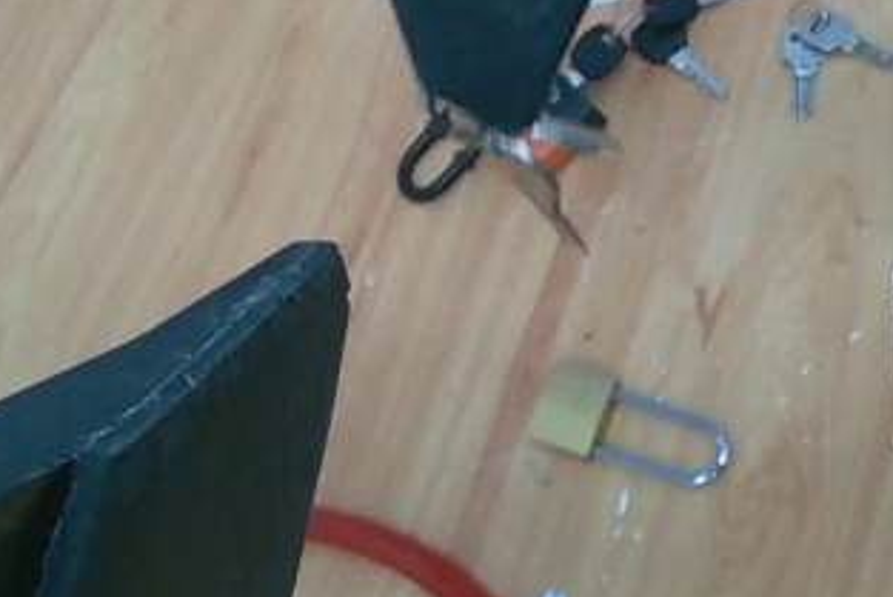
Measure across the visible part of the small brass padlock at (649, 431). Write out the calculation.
True span ~ 7.3 cm
Edges: (540, 395), (732, 459)
Span in the image = sqrt((732 - 540)**2 + (459 - 395)**2) = 202 px
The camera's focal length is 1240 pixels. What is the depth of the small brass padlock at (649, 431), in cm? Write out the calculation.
Depth = focal length * true span / span in the image = 1240 * 7.3 / 202 = 44.8 cm
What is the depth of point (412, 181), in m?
0.532
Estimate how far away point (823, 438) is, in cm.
42.3
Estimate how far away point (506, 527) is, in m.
0.446
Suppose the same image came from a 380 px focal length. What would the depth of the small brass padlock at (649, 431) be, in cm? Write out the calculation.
Depth = focal length * true span / span in the image = 380 * 7.3 / 202 = 13.7 cm
